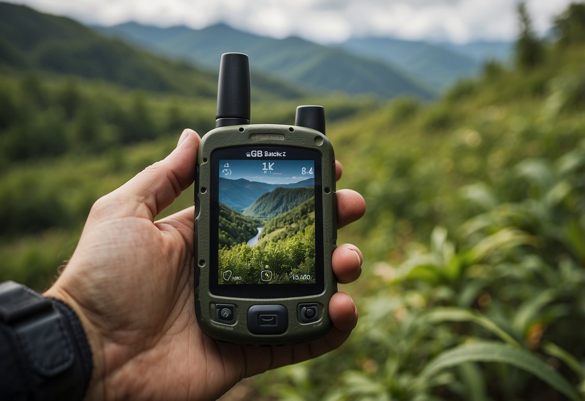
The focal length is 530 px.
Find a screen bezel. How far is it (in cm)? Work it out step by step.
Location: (214, 224)
Endpoints: (264, 145), (266, 297)
Size in the image = √((266 − 264)² + (297 − 145)²) = 152 px
True size ≈ 8.5 cm
Depth = focal length × true size / size in the image = 530 × 8.5 / 152 = 29.6 cm
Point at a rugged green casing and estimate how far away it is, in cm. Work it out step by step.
Location: (205, 234)
Endpoints: (258, 343), (265, 124)
Size in the image = √((265 − 258)² + (343 − 124)²) = 219 px
True size ≈ 12.3 cm
Depth = focal length × true size / size in the image = 530 × 12.3 / 219 = 29.8 cm
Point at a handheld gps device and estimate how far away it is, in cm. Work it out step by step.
Location: (263, 221)
Endpoints: (246, 55), (269, 343)
Size in the image = √((269 − 246)² + (343 − 55)²) = 289 px
True size ≈ 16.2 cm
Depth = focal length × true size / size in the image = 530 × 16.2 / 289 = 29.7 cm
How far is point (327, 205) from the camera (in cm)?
30.1
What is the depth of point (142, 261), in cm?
27.8
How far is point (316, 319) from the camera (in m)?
0.28
